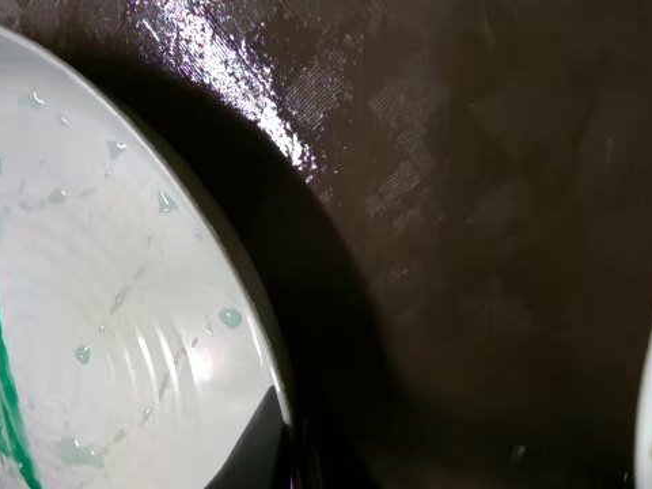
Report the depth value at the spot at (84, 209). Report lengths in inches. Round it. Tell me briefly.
Roughly 4 inches.
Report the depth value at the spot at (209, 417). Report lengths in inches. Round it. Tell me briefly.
Roughly 4 inches.
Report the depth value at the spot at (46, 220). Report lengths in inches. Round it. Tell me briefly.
Roughly 4 inches.
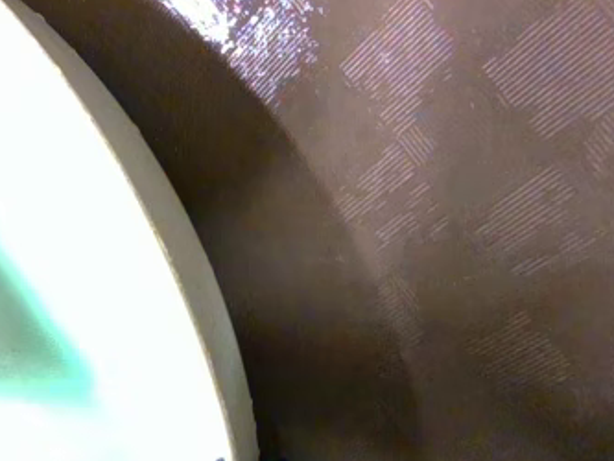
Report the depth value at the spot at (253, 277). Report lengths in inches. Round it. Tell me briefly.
Roughly 4 inches.
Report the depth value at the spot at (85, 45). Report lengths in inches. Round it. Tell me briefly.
Roughly 4 inches.
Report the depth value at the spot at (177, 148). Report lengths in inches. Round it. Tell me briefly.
Roughly 4 inches.
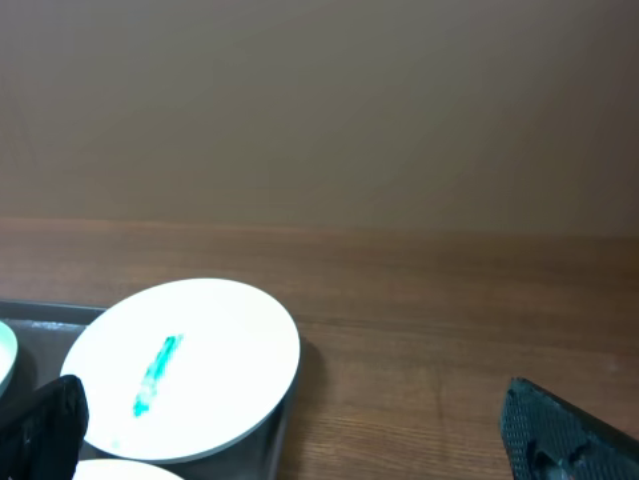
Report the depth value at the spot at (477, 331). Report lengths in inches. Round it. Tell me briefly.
Roughly 16 inches.
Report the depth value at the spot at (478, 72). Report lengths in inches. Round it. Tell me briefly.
Roughly 21 inches.
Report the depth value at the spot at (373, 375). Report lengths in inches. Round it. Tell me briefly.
Roughly 14 inches.
